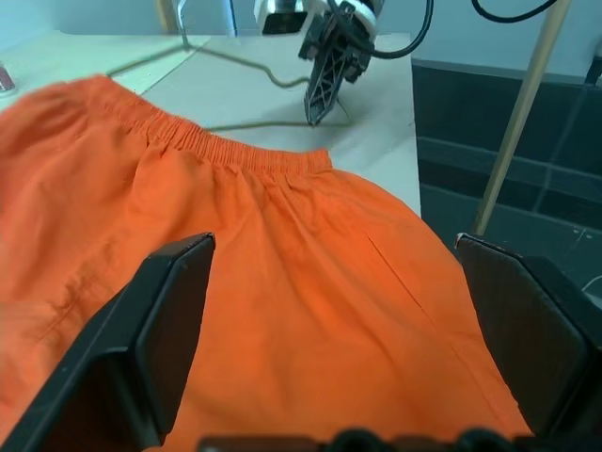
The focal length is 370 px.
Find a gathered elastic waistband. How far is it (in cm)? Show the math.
Position in the image: (107, 98)
Edge pixels: (81, 93), (315, 172)
Apparent size = √((315 − 81)² + (172 − 93)²) = 247 px
Actual size ≈ 21.2 cm
Depth = focal length × actual size / apparent size = 370 × 21.2 / 247 = 31.8 cm
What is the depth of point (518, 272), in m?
0.077
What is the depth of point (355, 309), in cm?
20.7
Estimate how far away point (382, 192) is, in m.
0.279
